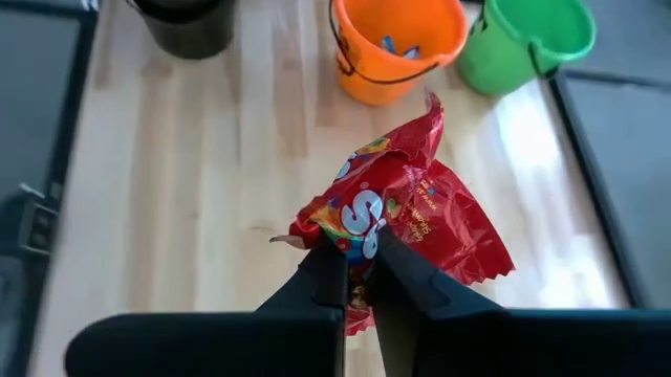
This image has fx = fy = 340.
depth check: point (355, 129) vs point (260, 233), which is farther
point (355, 129)
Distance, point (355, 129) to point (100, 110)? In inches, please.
13
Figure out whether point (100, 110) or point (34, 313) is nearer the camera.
point (34, 313)
